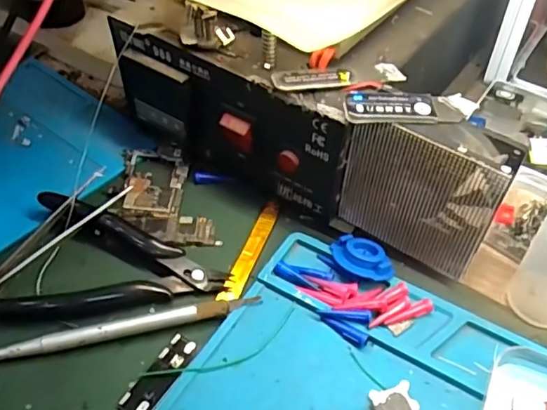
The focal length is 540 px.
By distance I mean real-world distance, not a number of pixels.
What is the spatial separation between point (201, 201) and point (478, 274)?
172 mm

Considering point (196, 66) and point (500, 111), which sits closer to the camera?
point (196, 66)

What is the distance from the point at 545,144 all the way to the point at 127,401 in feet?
1.04

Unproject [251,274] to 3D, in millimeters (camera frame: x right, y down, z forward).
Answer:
(-12, 38, 300)

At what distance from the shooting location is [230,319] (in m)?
0.28

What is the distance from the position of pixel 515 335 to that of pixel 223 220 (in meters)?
0.17

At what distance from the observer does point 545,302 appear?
0.28m

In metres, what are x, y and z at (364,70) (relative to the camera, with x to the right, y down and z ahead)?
(0.049, -0.072, 0.284)

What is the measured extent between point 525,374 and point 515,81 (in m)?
0.25

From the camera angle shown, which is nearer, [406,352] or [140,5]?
[406,352]

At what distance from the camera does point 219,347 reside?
0.887 feet

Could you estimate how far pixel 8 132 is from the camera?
0.37 metres

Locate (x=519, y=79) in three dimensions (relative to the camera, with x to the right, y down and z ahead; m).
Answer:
(0.193, -0.098, 0.412)

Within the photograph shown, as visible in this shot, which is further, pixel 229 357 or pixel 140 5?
pixel 140 5

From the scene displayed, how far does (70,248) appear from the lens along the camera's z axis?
311 millimetres

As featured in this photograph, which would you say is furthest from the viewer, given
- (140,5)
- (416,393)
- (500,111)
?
(500,111)

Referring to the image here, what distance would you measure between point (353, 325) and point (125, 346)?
0.12 meters

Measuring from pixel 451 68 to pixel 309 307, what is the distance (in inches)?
8.69

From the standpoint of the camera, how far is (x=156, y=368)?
26.4 centimetres

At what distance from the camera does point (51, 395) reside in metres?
0.26

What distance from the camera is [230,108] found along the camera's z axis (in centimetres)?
29.9

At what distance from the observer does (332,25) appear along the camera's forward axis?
0.914 ft

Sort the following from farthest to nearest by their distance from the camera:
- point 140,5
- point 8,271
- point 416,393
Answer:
point 140,5
point 8,271
point 416,393
